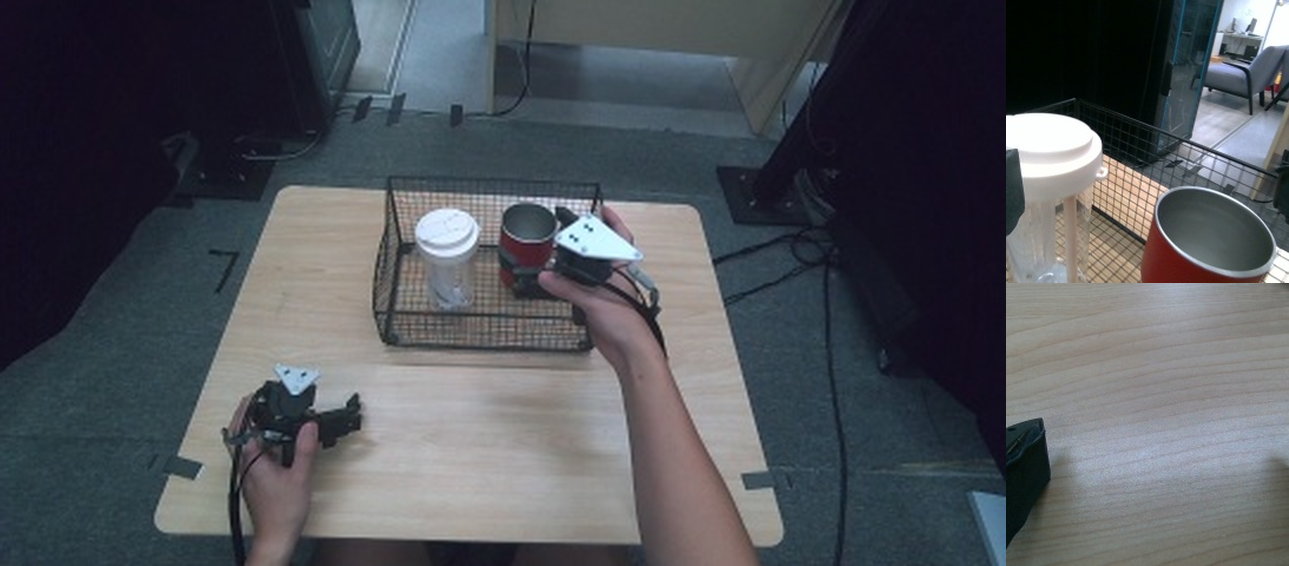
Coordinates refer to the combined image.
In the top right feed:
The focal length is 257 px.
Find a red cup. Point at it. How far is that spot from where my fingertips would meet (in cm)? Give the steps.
Where the fingertips would meet: at (1147, 156), depth ≈ 11.2 cm
Red cup: at (1208, 248), depth ≈ 22.8 cm
Ahead = object depth - fingertip depth = 22.8 - 11.2 = 11.6 cm
Right of the fingertips ≈ 6.4 cm
Down from the fingertips ≈ 8.9 cm
Distance = √(ahead² + right² + down²) = √(11.6² + 6.4² + 8.9²) = 16.0 cm
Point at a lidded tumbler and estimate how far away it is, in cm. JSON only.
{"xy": [1045, 177], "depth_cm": 15.0}
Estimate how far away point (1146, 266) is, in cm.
18.9
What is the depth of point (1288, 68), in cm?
289.8
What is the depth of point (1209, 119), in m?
2.678
